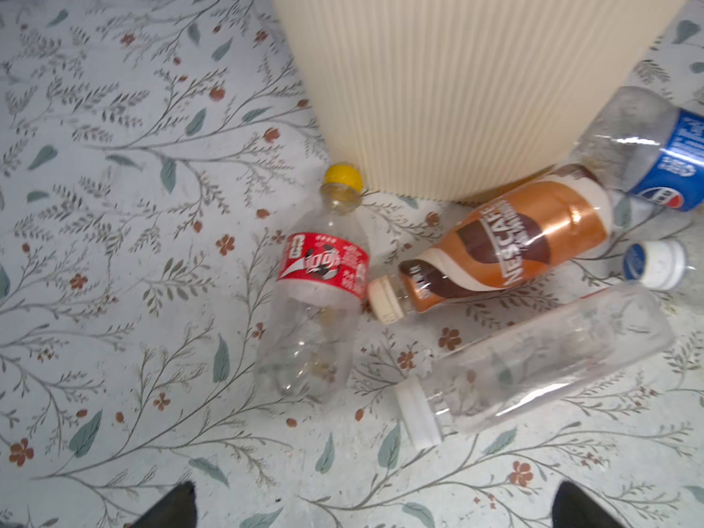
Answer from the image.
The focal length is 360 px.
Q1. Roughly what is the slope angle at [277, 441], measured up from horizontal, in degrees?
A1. 0

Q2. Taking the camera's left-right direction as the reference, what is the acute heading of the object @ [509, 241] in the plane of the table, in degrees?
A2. 20

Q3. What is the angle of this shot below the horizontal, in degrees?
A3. 67

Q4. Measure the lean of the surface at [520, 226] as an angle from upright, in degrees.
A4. 78

